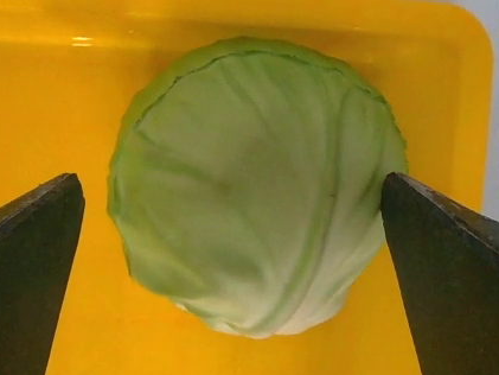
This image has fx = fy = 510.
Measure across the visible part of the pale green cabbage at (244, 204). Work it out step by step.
Actual size ≈ 8.7 cm
Edge pixels: (205, 323), (298, 46)
Size in pixels = √((298 − 205)² + (323 − 46)²) = 292 px
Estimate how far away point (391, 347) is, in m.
0.198
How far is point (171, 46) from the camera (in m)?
0.206
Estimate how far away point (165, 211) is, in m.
0.140
